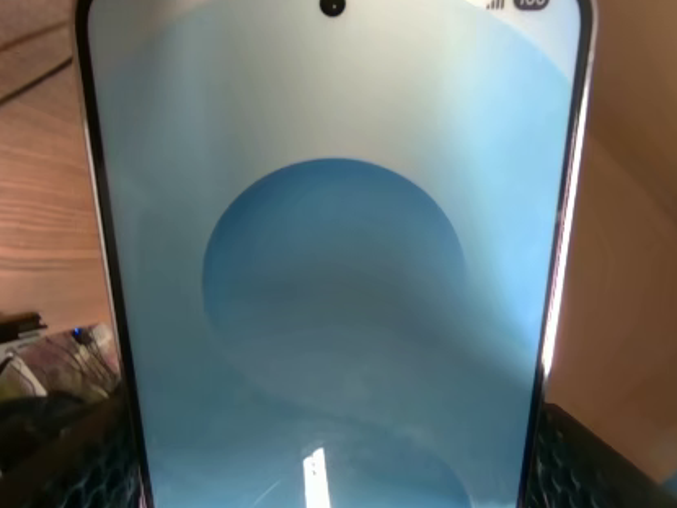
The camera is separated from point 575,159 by 3 inches.
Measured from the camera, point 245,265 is 3 inches away.
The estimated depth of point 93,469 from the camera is 3 inches.
